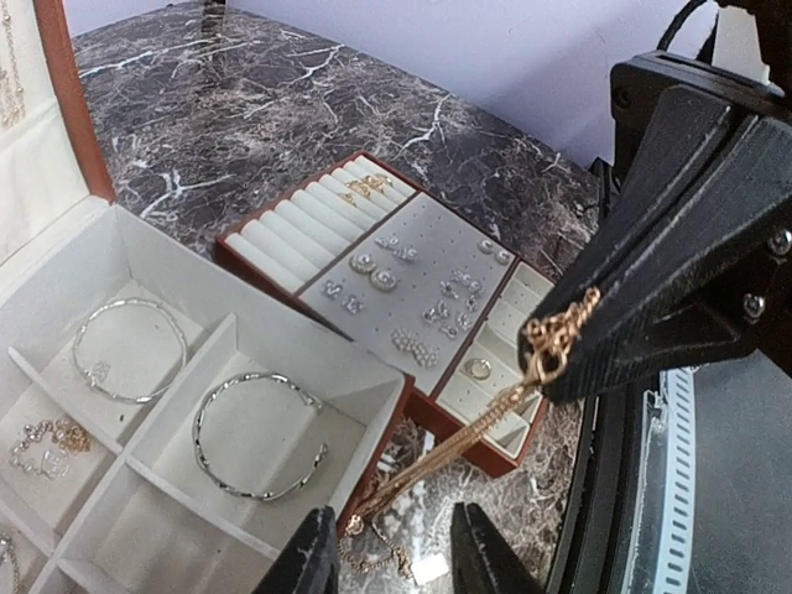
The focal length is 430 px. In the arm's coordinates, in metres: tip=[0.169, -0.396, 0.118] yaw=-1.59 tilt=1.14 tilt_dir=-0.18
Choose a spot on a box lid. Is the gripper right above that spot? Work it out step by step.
Box lid: at (51, 154)
Going straight down, the gripper lands at: (323, 555)
Error right in the picture ~ -0.163 m
Error up in the picture ~ 0.132 m
Picture right, in the arm's axes = (cos(yaw), sin(yaw)) = (cos(-1.59), sin(-1.59)) = (-0.019, -1.000)
Picture up, in the arm's axes = (-sin(yaw), cos(yaw)) = (1.000, -0.019)
Move = error right * picture right + error up * picture up = -0.163 * (-0.019, -1.000) + 0.132 * (1.000, -0.019) = (0.135, 0.160) m
New position = tip + move = (0.169, -0.396) + (0.135, 0.160) = (0.304, -0.236) m
Length of the move = sqrt(0.135**2 + 0.160**2) = 0.209 m
Lined up (within 0.02 m)? 0.209 >= 0.02, so no
